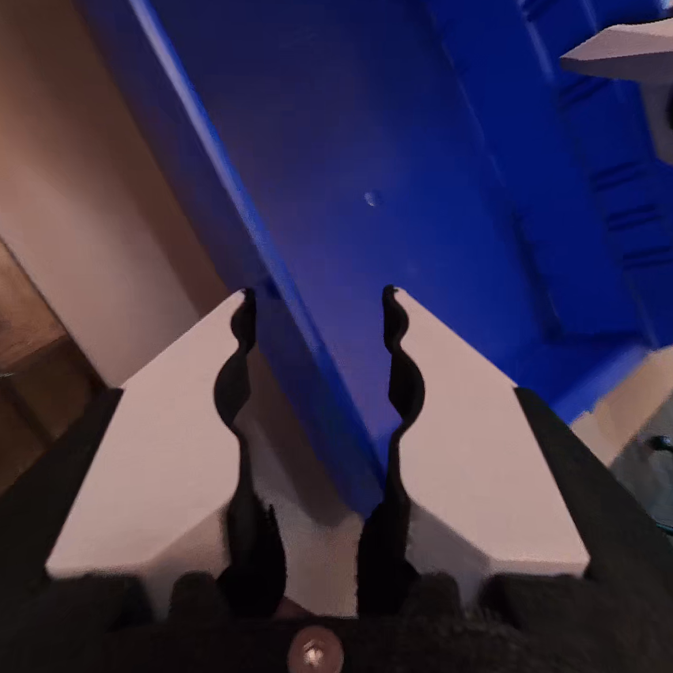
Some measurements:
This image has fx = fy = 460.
The photo places the spot at 416,279 at a depth of 26.1 centimetres.
The actual distance between the spot at 573,154 and the spot at 195,348 is close to 24.1 centimetres.
Of the pair the spot at 291,159 and the spot at 195,348, the one farther out is the spot at 291,159.
The spot at 140,135 lies at roughly 20.4 centimetres from the camera.
